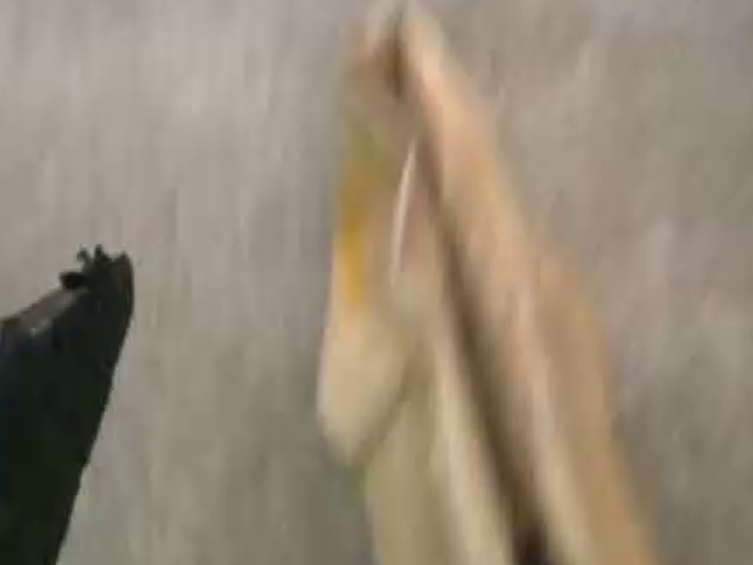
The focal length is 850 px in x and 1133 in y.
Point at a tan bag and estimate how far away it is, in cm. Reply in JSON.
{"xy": [499, 496], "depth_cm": 17.7}
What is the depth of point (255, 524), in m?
0.212
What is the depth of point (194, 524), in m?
0.212
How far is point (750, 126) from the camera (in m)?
0.261
